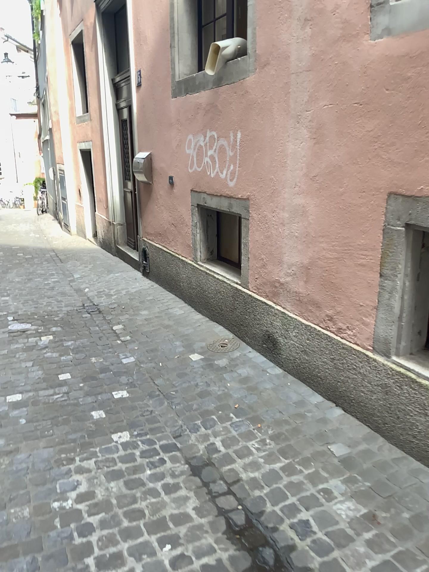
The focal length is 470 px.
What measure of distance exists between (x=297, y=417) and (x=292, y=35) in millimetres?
2118

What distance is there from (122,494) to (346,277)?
1518 mm

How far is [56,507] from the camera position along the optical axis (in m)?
1.99

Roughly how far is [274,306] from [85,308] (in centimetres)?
231

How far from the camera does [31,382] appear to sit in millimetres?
3141

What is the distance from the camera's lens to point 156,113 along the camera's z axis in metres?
4.81

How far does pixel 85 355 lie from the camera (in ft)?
11.8

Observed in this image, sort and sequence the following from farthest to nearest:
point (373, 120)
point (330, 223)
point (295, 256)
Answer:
point (295, 256) → point (330, 223) → point (373, 120)

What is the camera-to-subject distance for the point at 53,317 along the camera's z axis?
177 inches

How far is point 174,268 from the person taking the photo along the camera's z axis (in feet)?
15.7

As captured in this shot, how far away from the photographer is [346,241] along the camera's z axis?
2473 mm

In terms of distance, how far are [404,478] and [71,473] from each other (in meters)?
1.50

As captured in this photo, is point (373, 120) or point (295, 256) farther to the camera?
point (295, 256)

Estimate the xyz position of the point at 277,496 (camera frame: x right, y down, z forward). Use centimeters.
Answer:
(27, 93, 205)

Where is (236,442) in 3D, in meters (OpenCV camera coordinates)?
(0.12, 0.84, 2.44)

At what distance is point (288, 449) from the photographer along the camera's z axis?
7.70ft

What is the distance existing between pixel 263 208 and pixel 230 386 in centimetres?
119

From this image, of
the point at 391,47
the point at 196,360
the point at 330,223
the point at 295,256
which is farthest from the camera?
the point at 196,360

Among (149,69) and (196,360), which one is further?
(149,69)

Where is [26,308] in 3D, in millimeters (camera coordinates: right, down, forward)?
(-1868, 286, 4750)

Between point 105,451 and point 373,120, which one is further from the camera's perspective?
point 105,451

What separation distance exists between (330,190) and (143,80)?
3169mm

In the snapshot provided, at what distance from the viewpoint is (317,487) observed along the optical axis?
207 cm
